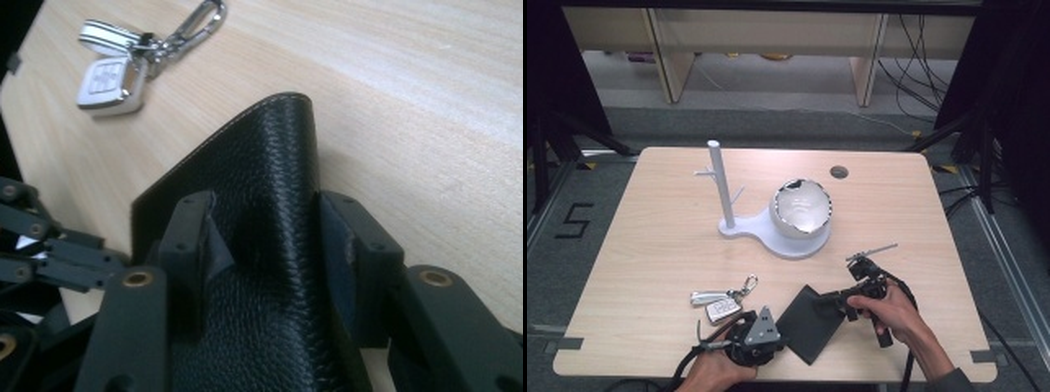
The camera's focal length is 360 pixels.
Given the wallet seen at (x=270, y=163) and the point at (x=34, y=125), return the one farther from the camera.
The point at (x=34, y=125)
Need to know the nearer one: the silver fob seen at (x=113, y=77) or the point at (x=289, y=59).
The point at (x=289, y=59)
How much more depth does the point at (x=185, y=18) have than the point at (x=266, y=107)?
11.0 centimetres
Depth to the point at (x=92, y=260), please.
16.6 centimetres
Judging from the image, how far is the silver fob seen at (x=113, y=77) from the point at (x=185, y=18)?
5.9 centimetres
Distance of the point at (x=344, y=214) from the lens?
8.3 centimetres
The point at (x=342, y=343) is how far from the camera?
8.5 centimetres
